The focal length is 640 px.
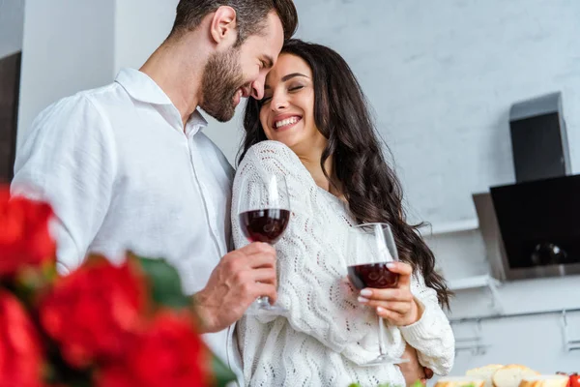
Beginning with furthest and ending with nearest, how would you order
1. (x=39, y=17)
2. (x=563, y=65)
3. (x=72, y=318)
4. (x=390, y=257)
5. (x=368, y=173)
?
(x=563, y=65), (x=39, y=17), (x=368, y=173), (x=390, y=257), (x=72, y=318)

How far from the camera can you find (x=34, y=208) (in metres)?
0.27

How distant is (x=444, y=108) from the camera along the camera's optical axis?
4418mm

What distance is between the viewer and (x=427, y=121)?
14.6 ft

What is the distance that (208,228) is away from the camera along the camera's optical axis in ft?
4.82

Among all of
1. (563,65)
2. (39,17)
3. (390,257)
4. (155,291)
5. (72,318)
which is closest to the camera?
(72,318)

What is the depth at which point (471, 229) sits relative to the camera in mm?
4074

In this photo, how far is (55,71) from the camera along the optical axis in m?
2.95

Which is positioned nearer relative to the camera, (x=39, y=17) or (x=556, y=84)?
(x=39, y=17)

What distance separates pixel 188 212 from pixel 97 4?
1831 mm

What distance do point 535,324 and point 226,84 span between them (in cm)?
287

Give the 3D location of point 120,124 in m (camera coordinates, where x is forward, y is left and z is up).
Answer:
(1.42, 0.37, 0.15)

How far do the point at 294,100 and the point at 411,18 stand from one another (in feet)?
9.96

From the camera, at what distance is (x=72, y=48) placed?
2930mm

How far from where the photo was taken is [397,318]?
128 centimetres

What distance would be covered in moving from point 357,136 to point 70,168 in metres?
0.95

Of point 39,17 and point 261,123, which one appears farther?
point 39,17

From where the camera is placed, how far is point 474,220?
3973mm

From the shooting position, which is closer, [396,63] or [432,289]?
[432,289]

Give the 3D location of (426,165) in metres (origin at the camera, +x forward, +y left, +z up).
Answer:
(4.39, -0.93, 0.19)

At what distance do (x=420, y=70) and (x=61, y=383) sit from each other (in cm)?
448

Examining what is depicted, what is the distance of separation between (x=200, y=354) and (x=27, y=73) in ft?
10.0

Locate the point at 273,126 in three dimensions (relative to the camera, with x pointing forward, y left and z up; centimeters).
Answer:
(193, 5, 20)
